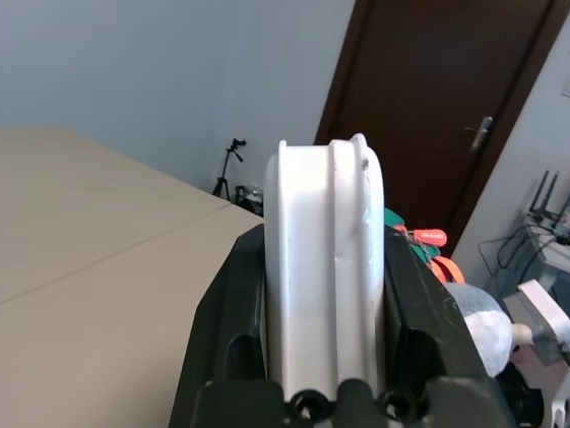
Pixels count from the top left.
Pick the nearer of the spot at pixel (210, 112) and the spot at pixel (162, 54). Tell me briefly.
The spot at pixel (162, 54), it seems.

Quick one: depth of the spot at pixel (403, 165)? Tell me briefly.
7.4 ft or so.

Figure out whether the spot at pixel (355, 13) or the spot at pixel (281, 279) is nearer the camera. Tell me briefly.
The spot at pixel (281, 279) sits closer.

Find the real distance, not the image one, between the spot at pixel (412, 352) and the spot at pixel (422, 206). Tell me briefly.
Estimated: 7.7 ft.

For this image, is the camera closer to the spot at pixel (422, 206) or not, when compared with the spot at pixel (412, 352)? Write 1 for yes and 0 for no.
0

